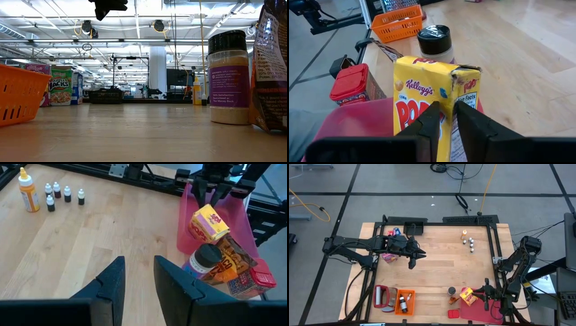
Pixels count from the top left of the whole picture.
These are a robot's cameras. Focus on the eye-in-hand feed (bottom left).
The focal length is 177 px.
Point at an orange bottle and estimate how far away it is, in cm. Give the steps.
Location: (28, 191)
Edges: (20, 167), (34, 212)
Size in pixels = sqrt((34 - 20)^2 + (212 - 167)^2) = 47 px
True size: about 11.5 cm
Depth = focal length * true size / size in pixels = 177 * 11.5 / 47 = 43.3 cm
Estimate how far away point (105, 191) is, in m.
0.572
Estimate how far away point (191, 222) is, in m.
0.402
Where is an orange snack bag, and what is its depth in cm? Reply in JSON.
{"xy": [225, 265], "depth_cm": 36.7}
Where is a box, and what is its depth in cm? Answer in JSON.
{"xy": [210, 223], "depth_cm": 37.9}
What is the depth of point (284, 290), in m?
1.419
